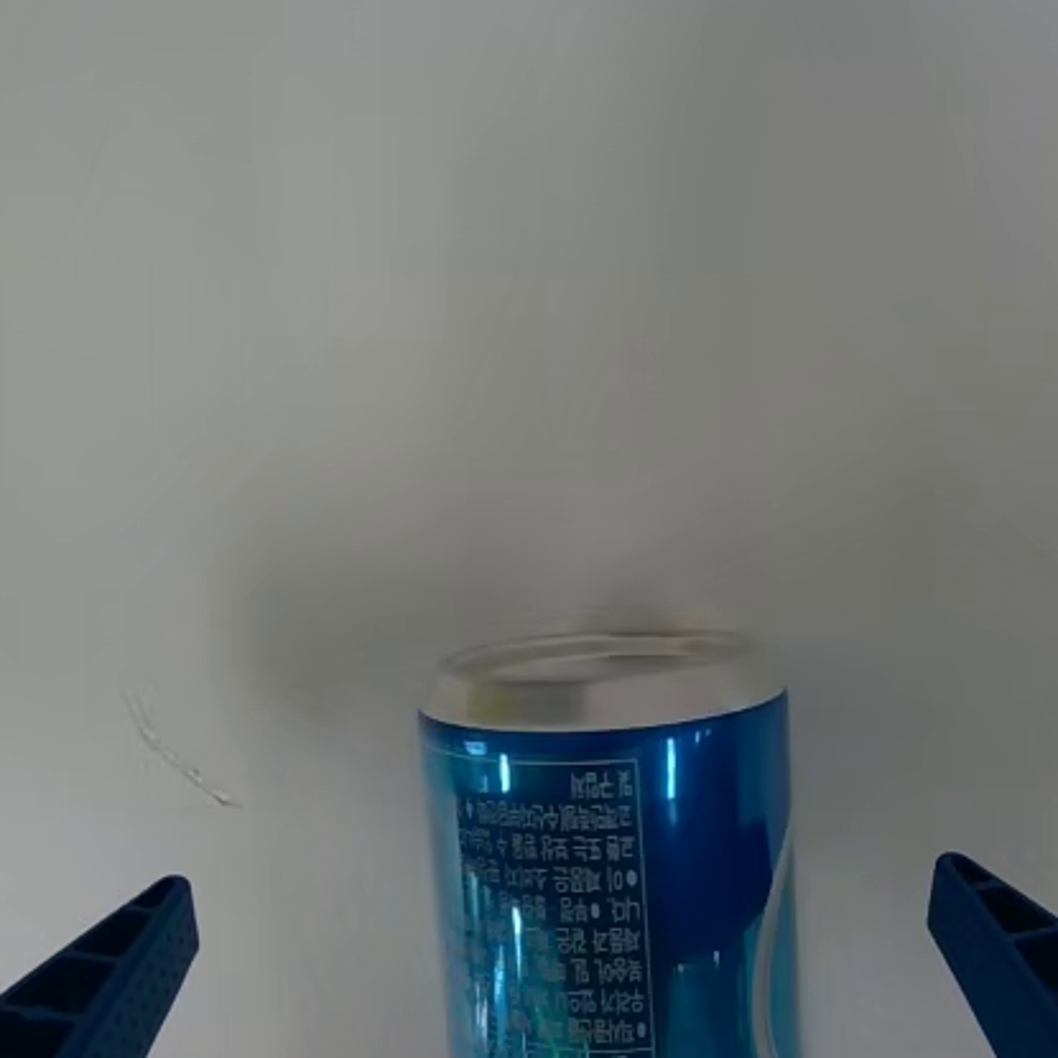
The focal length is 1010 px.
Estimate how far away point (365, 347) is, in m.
0.175
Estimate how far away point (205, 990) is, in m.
0.198
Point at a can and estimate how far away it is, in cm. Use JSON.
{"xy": [613, 1015], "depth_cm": 12.3}
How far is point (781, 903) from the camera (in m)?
0.134
